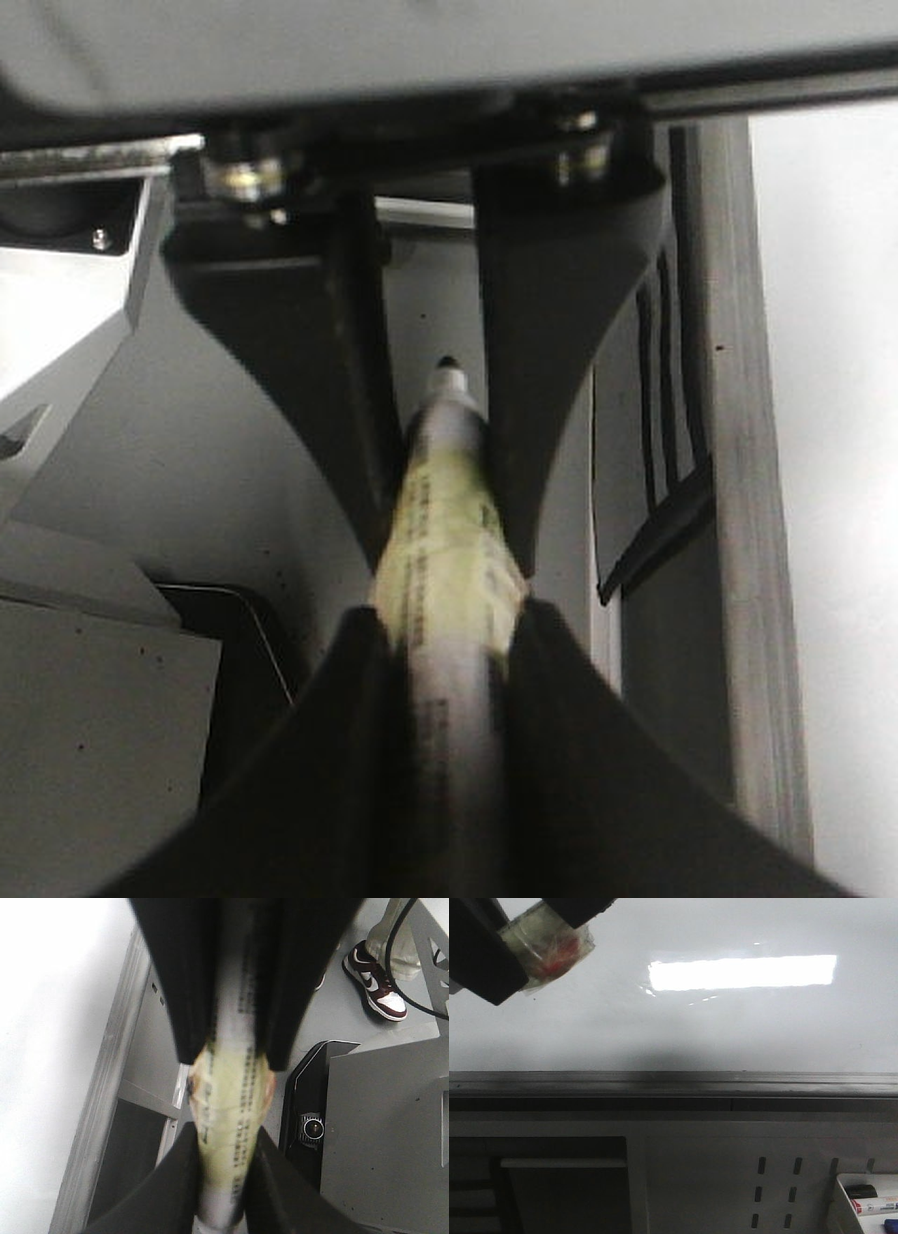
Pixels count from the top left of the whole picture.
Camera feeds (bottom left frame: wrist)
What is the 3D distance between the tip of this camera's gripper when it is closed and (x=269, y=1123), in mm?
948

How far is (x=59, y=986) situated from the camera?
0.722ft

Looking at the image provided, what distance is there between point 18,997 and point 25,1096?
0.058 meters

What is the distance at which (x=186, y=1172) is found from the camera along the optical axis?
8.2 centimetres

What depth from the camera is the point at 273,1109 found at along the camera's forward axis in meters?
1.049

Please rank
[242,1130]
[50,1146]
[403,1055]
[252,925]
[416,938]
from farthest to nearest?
[403,1055] → [416,938] → [50,1146] → [242,1130] → [252,925]

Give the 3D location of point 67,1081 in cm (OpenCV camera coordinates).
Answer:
(-10.0, 1.8, 22.1)

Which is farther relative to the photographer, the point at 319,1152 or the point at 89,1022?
the point at 319,1152

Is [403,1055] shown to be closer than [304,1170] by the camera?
Yes

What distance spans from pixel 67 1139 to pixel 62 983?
0.324ft

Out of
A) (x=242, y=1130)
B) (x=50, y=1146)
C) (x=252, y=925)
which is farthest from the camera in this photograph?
(x=50, y=1146)

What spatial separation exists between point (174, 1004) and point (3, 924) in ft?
0.599

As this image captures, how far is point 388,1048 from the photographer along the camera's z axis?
2.069ft

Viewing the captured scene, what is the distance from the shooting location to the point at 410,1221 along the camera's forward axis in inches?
19.51

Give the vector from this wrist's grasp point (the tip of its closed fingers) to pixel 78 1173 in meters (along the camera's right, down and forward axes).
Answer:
(-0.093, 0.044, 0.105)

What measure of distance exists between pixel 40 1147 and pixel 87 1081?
1.86 inches

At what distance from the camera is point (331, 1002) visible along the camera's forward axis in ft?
3.801

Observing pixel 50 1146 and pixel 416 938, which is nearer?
pixel 50 1146

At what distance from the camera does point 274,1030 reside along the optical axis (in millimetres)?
75

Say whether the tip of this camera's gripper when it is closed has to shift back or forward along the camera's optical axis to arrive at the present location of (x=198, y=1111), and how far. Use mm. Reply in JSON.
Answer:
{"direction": "back", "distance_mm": 21}

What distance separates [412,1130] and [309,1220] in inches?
21.23

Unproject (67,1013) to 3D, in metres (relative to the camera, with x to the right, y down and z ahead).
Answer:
(-0.101, -0.025, 0.223)

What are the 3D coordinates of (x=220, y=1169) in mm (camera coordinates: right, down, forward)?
(-1, 33, 96)

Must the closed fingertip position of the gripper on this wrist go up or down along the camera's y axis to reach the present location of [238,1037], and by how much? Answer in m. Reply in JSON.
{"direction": "up", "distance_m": 0.036}

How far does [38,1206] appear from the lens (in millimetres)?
206

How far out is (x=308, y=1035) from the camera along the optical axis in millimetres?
1130
